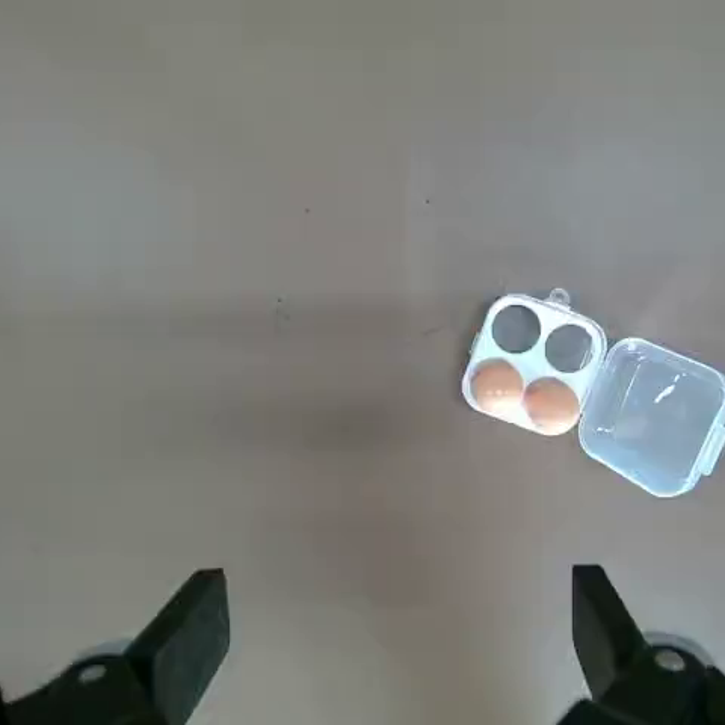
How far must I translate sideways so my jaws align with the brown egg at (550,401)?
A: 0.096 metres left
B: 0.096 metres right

B

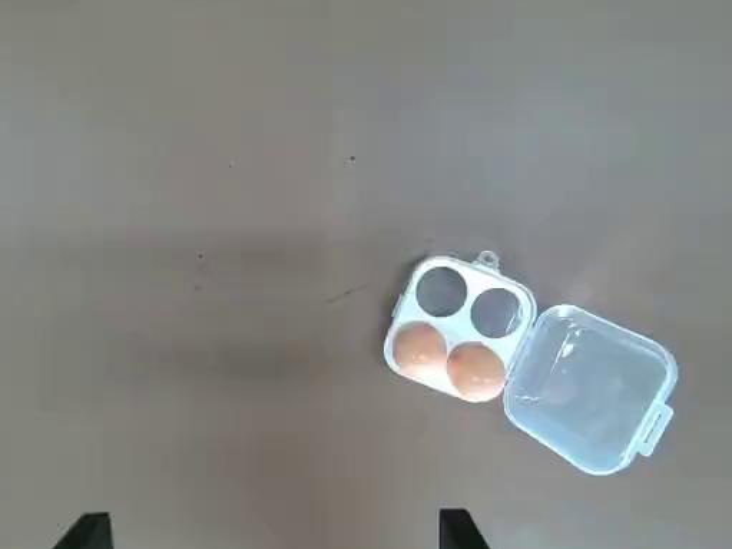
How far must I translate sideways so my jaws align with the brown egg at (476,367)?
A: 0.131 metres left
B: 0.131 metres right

B

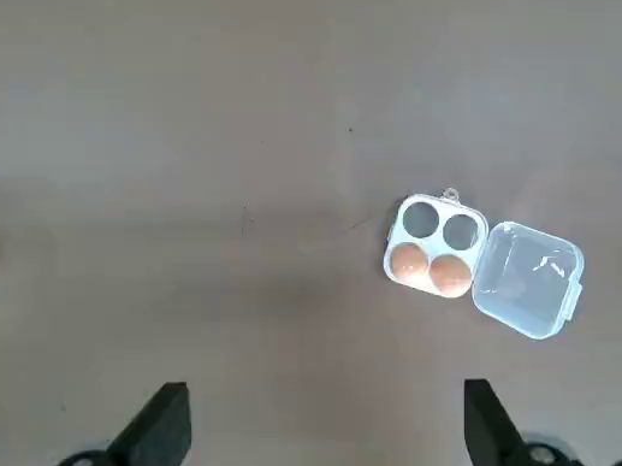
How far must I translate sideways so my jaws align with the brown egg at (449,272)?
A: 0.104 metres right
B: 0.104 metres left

A

